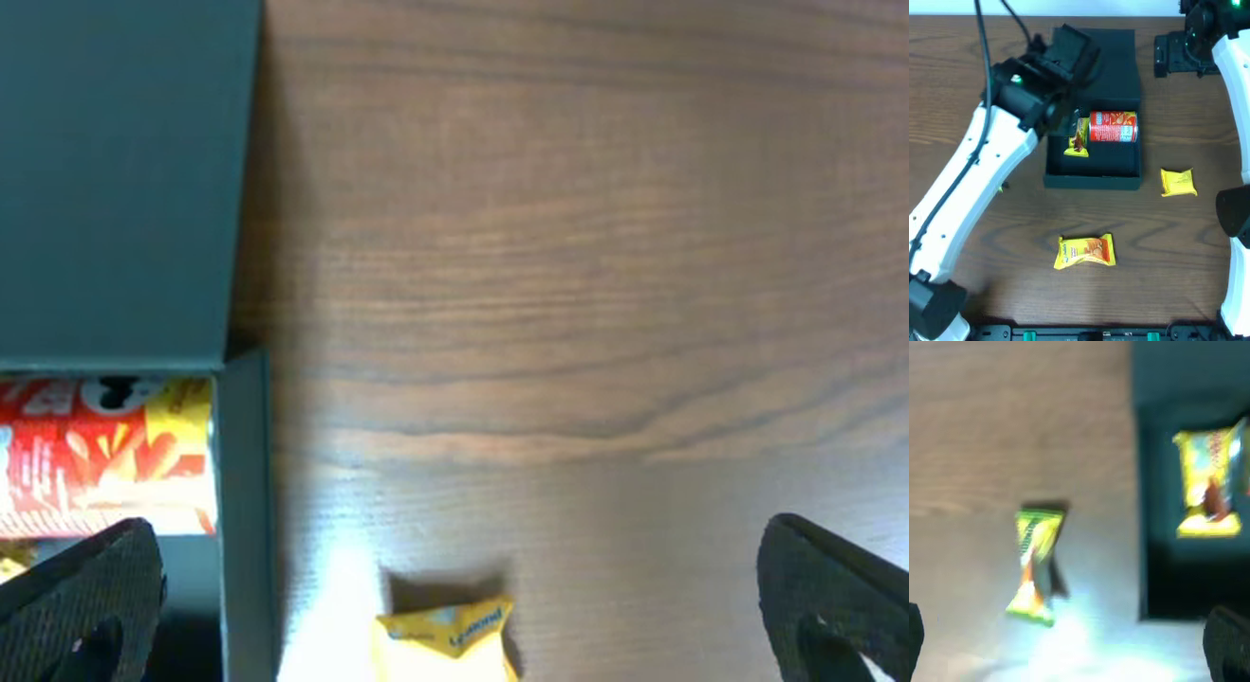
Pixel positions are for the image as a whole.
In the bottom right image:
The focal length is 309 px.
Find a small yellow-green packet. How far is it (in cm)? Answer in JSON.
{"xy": [1038, 564], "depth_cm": 32.6}
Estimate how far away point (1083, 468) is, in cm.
34.5
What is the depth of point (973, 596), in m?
0.380
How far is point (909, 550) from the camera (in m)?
0.405
